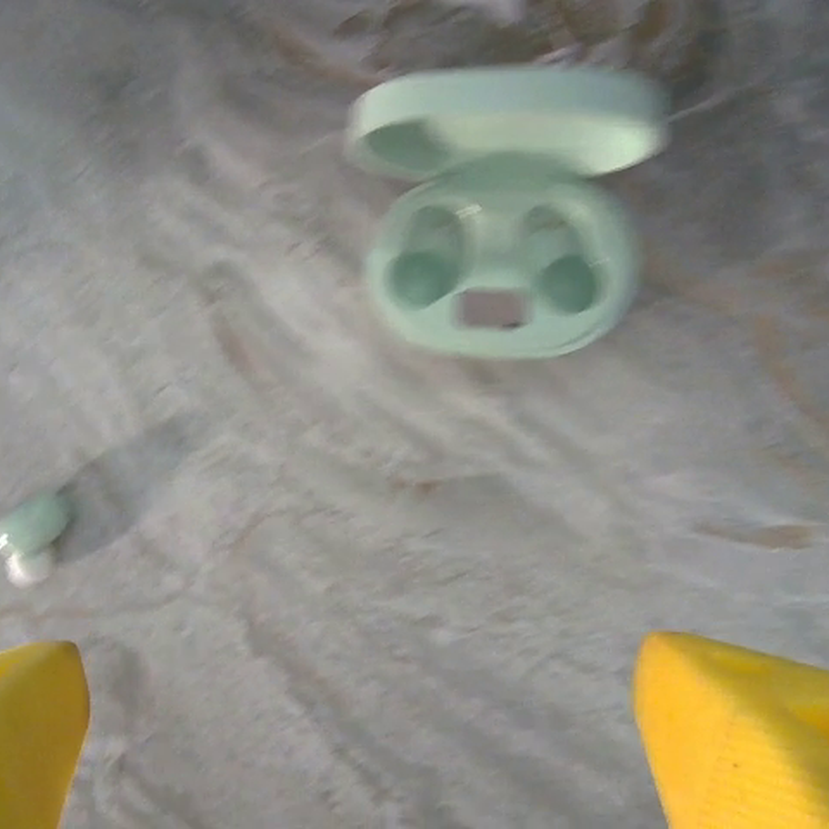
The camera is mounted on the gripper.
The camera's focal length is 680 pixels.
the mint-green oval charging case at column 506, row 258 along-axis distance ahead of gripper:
3.2 in
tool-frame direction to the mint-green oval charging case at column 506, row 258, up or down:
up
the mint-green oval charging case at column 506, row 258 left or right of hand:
right
